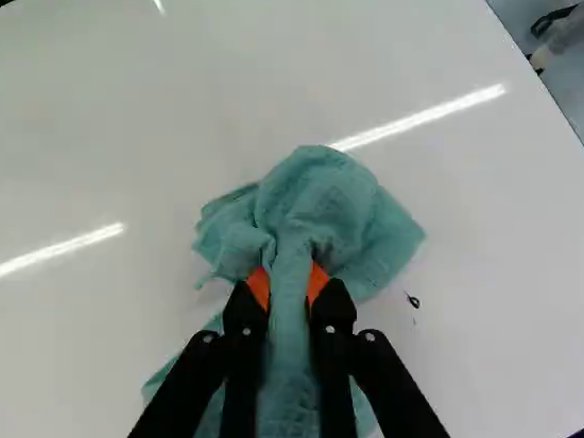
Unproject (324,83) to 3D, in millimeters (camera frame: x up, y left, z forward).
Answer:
(128, -30, 246)

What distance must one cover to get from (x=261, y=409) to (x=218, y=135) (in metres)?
0.212

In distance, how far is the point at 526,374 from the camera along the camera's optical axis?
0.620 ft

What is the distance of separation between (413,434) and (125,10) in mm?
408

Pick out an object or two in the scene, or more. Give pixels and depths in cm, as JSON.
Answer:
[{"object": "white table", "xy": [75, 156], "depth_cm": 22.9}, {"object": "green towel", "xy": [316, 200], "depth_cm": 14.6}]

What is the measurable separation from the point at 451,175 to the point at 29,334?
380mm

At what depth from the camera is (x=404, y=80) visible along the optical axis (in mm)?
246

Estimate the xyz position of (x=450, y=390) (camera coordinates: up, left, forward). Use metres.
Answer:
(-0.130, -0.120, 0.186)

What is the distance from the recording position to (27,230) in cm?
21.3

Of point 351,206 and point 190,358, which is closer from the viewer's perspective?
point 190,358

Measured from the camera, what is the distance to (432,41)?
0.256m

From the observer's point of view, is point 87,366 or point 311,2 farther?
point 311,2

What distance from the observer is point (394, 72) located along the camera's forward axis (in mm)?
248

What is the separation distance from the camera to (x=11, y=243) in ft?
0.689

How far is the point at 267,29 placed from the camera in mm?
259

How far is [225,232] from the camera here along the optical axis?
15.2 centimetres

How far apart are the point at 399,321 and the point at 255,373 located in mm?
139

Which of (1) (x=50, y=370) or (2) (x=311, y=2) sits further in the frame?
(2) (x=311, y=2)
